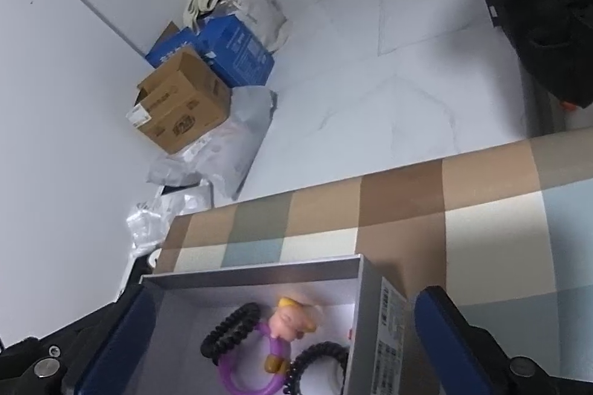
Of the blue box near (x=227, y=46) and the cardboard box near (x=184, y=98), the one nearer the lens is the cardboard box.
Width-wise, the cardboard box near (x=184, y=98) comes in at eleven inches.
